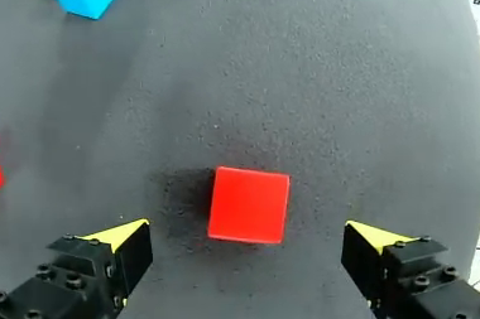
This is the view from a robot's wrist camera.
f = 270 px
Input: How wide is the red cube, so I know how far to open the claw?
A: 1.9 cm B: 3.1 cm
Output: B: 3.1 cm
